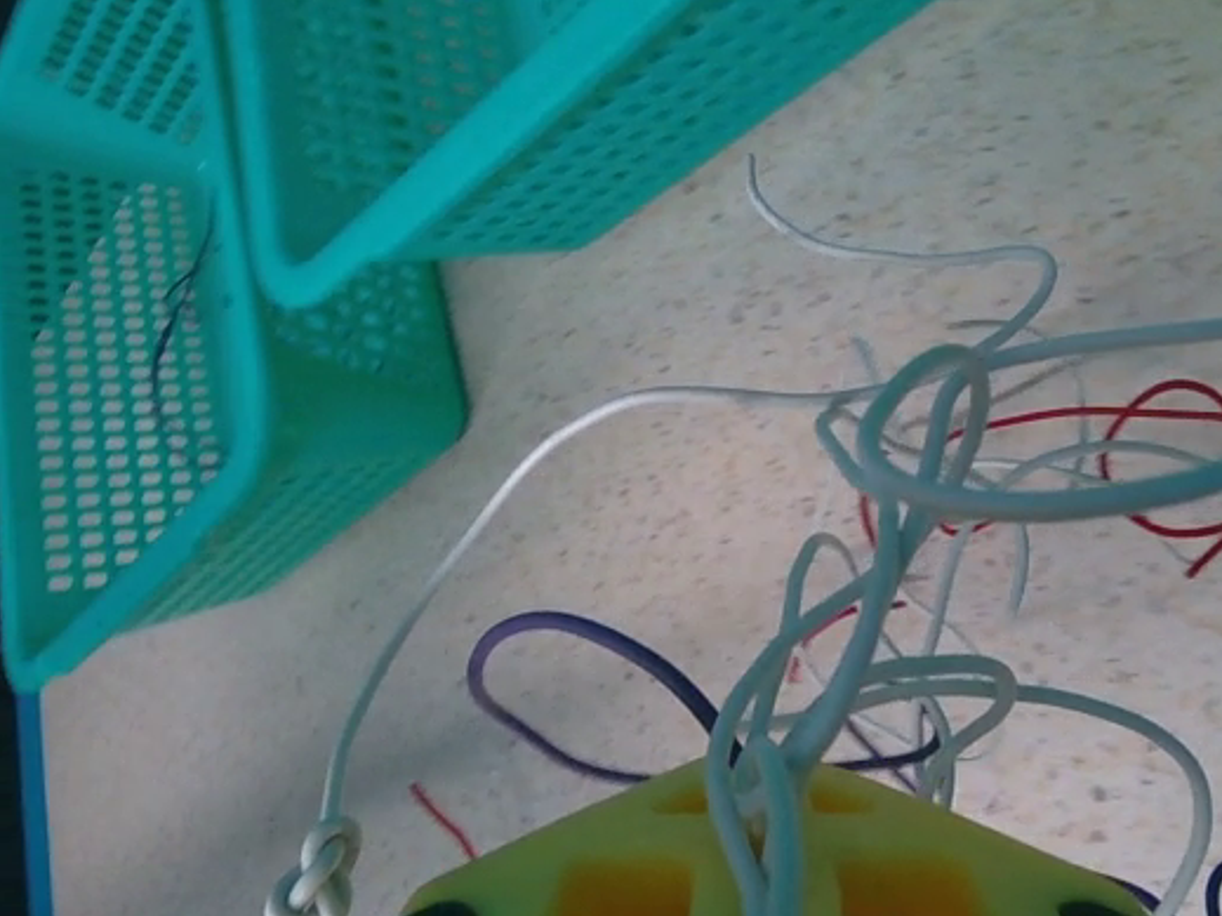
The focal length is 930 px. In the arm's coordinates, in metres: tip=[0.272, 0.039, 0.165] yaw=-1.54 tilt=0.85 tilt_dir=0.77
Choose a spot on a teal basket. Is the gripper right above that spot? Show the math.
Teal basket: at (481, 67)
Going straight down, the gripper lands at: (1166, 669)
Offset right in the picture: about -0.227 m
Offset up in the picture: about 0.222 m
Picture right, in the arm's axes = (cos(yaw), sin(yaw)) = (cos(-1.54), sin(-1.54)) = (0.031, -1.000)
Picture up, in the arm's axes = (-sin(yaw), cos(yaw)) = (1.000, 0.031)
Move = offset right * picture right + offset up * picture up = -0.227 * (0.031, -1.000) + 0.222 * (1.000, 0.031) = (0.215, 0.234) m
Target = tip + move = (0.272, 0.039) + (0.215, 0.234) = (0.487, 0.273) m
Length of the move = sqrt(0.215^2 + 0.234^2) = 0.318 m
Lined up (within 0.02 m)? 0.318 >= 0.02, so no
